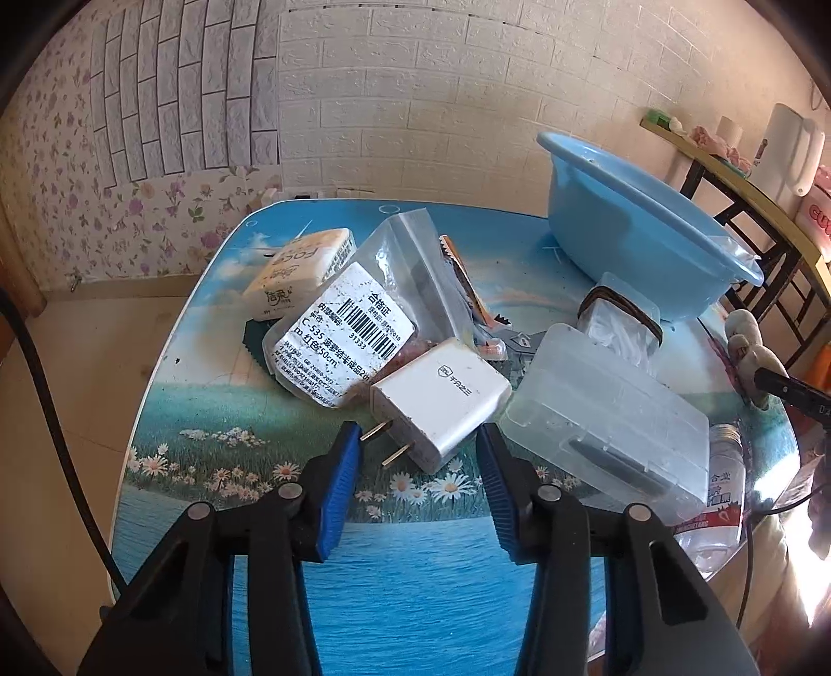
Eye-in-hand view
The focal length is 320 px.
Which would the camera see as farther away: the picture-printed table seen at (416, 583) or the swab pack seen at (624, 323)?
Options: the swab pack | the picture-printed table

the swab pack

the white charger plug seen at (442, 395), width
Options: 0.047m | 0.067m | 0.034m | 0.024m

0.047m

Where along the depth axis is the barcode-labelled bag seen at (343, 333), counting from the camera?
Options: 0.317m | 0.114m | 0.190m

0.114m

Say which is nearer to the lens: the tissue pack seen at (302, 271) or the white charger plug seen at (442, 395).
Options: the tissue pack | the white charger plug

the white charger plug

